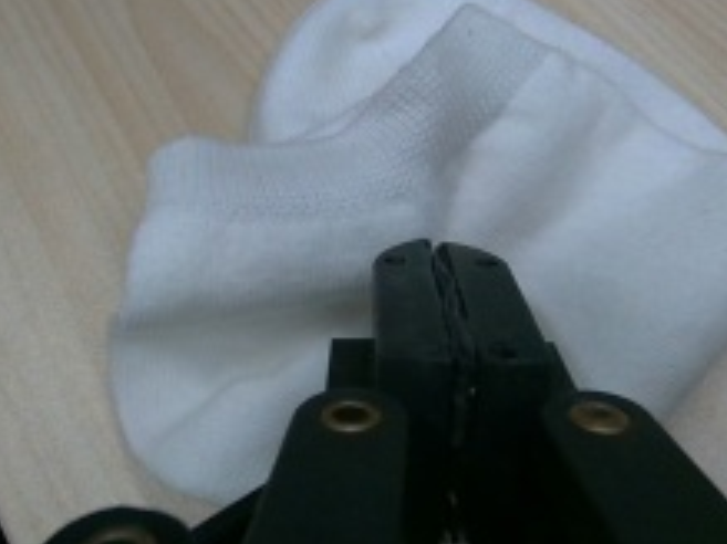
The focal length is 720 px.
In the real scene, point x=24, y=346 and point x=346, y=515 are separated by 85 mm, point to point.
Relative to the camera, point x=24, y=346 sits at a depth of 122 mm.
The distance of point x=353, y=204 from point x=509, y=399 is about 42 mm.
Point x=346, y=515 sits 59 mm from the camera.
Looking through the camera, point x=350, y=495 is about 61 mm away.
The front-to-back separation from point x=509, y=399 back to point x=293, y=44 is 61 mm.
